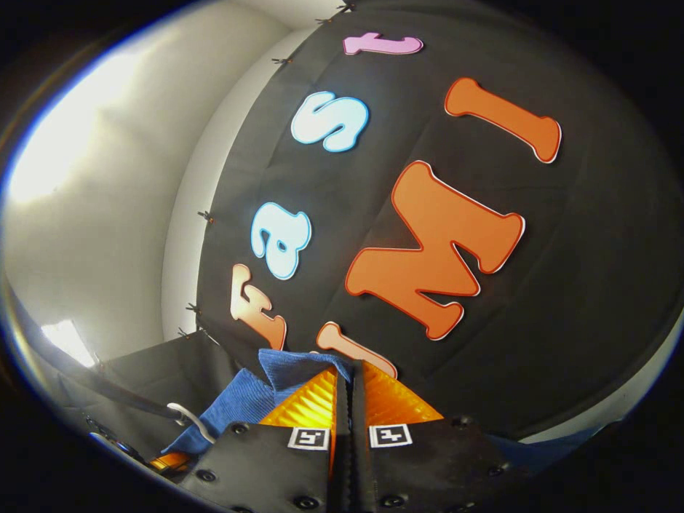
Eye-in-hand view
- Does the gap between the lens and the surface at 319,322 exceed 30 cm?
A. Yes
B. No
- A. Yes
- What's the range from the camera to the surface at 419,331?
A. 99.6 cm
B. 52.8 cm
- B. 52.8 cm
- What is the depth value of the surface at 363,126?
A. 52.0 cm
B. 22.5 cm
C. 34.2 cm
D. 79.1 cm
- A. 52.0 cm
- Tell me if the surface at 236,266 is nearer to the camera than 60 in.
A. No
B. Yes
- B. Yes
